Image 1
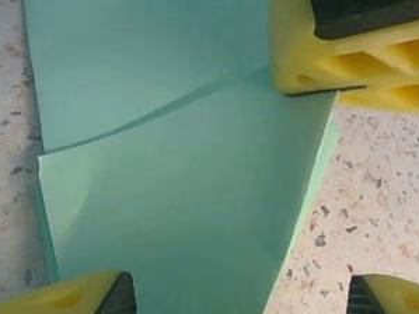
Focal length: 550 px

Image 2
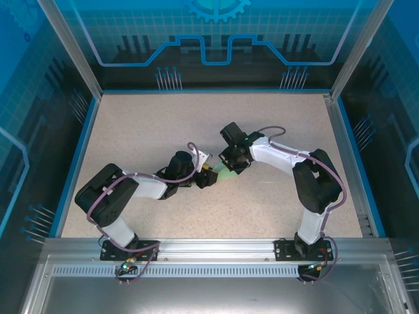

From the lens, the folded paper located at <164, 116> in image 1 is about 6 inches away.
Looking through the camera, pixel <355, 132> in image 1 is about 7 inches away.
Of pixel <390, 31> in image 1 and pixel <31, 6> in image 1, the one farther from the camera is pixel <31, 6> in image 1.
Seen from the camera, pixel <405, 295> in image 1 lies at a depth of 3 inches.
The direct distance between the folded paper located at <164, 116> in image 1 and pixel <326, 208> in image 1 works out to 2 inches.
